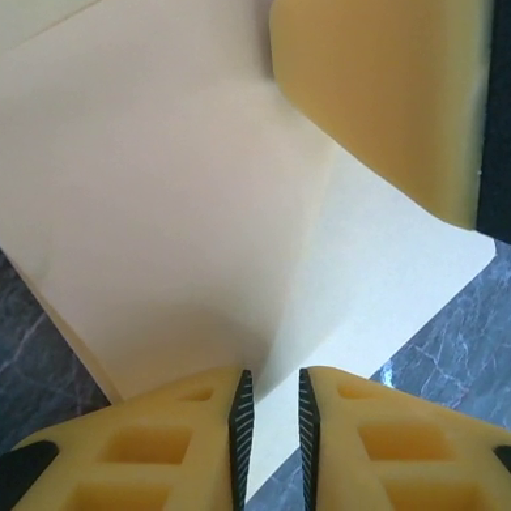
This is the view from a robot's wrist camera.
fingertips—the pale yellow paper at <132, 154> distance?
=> about 5.0 cm
